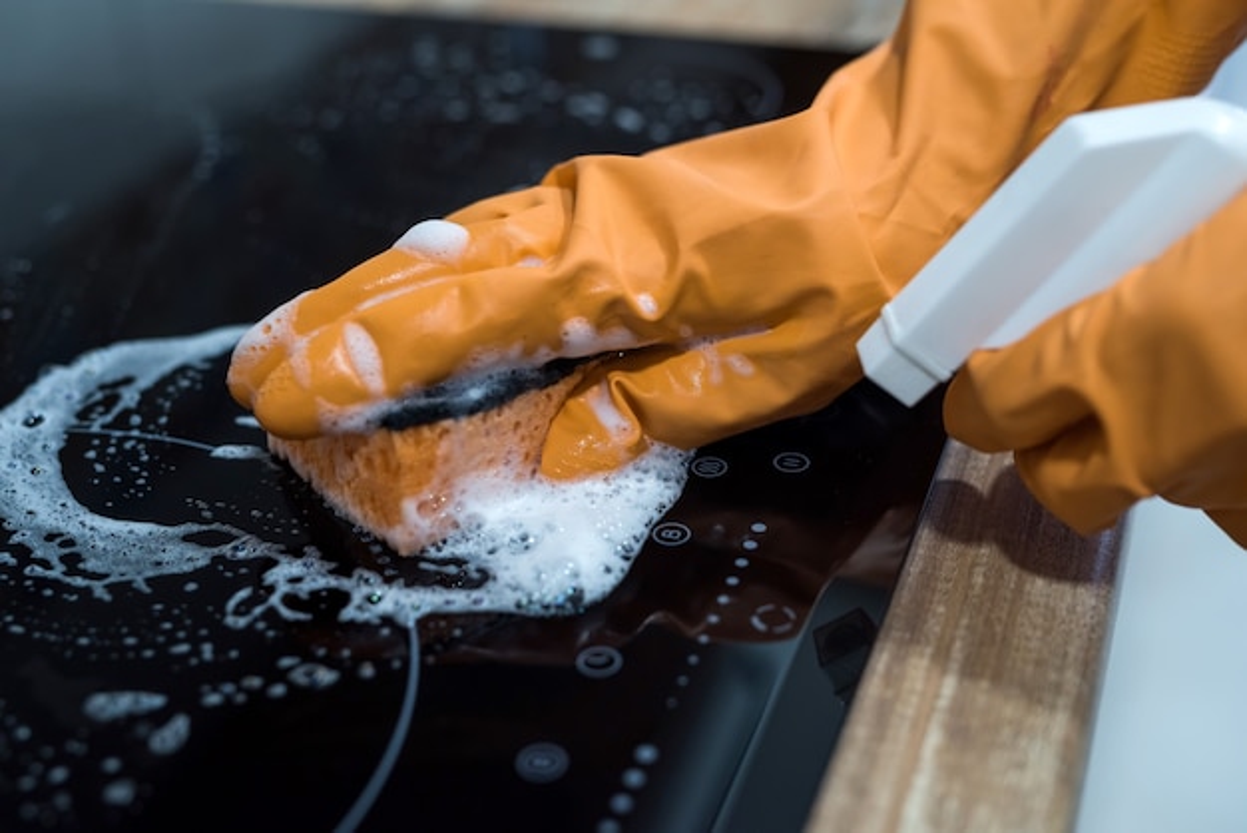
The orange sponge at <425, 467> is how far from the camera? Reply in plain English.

The orange sponge at <425, 467> is at a depth of 542 millimetres.

